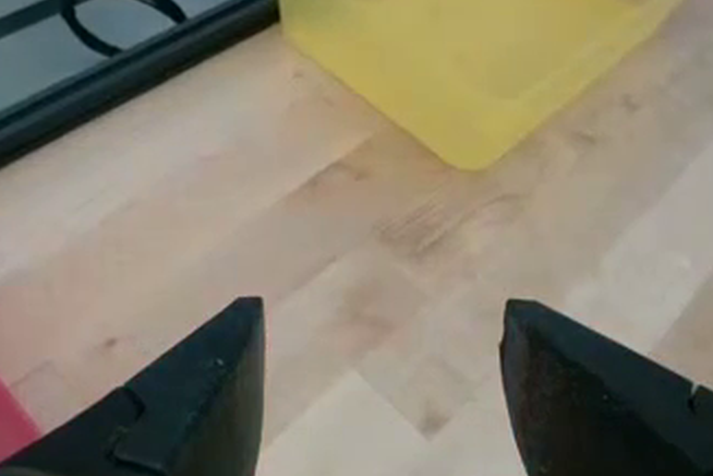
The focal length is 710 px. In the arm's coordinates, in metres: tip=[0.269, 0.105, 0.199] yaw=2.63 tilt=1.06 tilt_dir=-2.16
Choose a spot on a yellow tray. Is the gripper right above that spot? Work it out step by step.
Yellow tray: pixel (441, 14)
Going straight down, the gripper lands: below the image
Offset right in the image ≈ 0.104 m
Offset up in the image ≈ 0.366 m
Image right, in the arm's axes = (cos(yaw), sin(yaw)) = (cos(2.63), sin(2.63)) = (-0.872, 0.490)
Image up, in the arm's axes = (-sin(yaw), cos(yaw)) = (-0.490, -0.872)
Move = offset right × image right + offset up × image up = 0.104 × (-0.872, 0.490) + 0.366 × (-0.490, -0.872) = (-0.270, -0.268) m
Target = tip + move = (0.269, 0.105) + (-0.270, -0.268) = (-0.001, -0.163) m
Length of the move = √((-0.270)² + (-0.268)²) = 0.380 m
Lined up (within 0.02 m)? 0.380 ≥ 0.02, so no
